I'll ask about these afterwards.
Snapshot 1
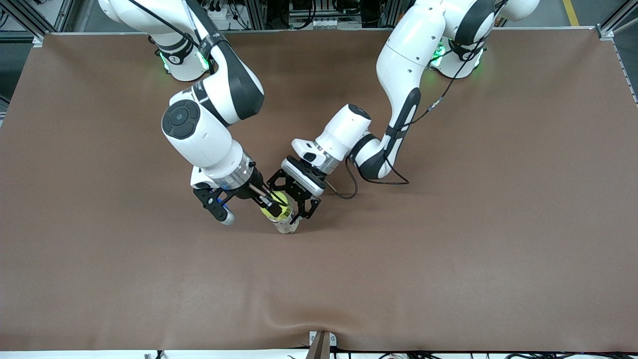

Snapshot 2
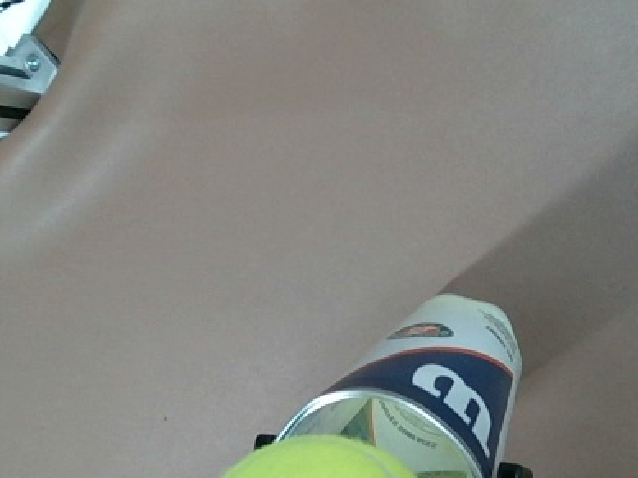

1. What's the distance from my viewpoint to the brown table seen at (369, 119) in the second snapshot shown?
Maybe 40 cm.
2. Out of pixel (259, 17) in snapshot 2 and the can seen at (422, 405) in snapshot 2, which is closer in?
The can seen at (422, 405) in snapshot 2 is closer to the camera.
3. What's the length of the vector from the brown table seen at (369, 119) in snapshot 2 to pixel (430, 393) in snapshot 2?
Straight line: 24 cm.
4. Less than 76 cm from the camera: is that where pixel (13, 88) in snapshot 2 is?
Yes.
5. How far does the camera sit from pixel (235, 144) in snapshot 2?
Roughly 43 cm.
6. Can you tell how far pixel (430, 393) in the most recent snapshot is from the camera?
20 cm, roughly.
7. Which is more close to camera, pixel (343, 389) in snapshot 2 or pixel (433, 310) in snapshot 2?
pixel (343, 389) in snapshot 2
